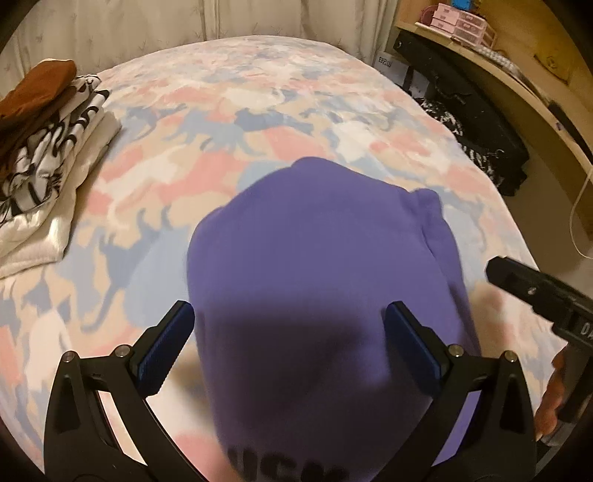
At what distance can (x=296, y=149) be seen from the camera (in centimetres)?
34.3

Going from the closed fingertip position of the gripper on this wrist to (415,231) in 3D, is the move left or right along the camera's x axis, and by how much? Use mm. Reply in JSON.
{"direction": "right", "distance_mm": 108}

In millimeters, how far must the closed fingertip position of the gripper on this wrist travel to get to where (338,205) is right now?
76

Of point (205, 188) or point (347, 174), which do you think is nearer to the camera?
point (347, 174)

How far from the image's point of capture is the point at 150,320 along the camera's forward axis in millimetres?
182

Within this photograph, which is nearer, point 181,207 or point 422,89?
point 181,207

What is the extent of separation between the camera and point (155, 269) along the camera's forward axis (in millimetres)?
211

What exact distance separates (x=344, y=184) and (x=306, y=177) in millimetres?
32

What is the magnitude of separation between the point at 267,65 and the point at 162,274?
25.63 inches

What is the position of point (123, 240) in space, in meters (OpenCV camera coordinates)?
(-0.203, 0.008, 0.220)

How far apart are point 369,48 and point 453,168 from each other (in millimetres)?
1040

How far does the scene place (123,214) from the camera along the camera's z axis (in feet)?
0.78

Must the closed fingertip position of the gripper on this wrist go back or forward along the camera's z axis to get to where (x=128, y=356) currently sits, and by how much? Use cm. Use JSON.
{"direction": "back", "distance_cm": 7.3}

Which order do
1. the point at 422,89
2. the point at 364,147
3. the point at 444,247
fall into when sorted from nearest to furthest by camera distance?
1. the point at 444,247
2. the point at 364,147
3. the point at 422,89

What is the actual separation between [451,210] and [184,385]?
43.8 cm

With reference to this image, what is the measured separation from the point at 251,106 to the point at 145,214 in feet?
0.97

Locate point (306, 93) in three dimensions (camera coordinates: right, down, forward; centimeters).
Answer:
(3.5, -32.2, 45.8)

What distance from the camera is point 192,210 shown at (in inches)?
10.14

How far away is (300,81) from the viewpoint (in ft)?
1.62

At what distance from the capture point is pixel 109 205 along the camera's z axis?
24.2 centimetres

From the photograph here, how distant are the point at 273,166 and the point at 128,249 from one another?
0.22m

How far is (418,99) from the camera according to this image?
0.83m

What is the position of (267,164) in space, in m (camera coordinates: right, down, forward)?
(-0.034, -0.099, 0.316)

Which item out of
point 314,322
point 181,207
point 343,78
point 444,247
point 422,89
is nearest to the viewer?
point 314,322

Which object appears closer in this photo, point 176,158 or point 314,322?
point 314,322

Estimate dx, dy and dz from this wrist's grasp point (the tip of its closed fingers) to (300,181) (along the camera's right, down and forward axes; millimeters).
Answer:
(7, -75, 44)

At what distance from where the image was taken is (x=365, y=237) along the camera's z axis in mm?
159
